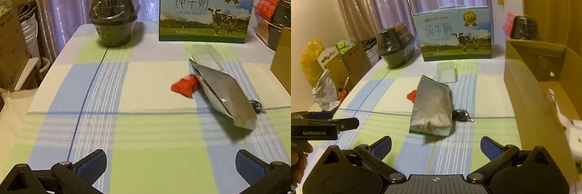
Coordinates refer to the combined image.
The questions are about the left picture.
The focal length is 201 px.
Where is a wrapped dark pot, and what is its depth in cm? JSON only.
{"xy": [114, 13], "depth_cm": 44.2}
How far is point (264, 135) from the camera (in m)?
0.329
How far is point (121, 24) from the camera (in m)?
0.466
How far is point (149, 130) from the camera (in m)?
0.327
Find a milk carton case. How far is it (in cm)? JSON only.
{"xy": [206, 13], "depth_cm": 51.4}
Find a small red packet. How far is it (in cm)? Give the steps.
Location: (184, 85)
Edge pixels: (178, 80), (196, 89)
Size in the image = sqrt((196 - 178)**2 + (89 - 80)**2) = 20 px
Real size ~ 3.9 cm
Distance from the camera = focal length * real size / size in the image = 201 * 3.9 / 20 = 39.2 cm
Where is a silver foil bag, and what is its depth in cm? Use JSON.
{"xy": [225, 93], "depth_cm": 32.6}
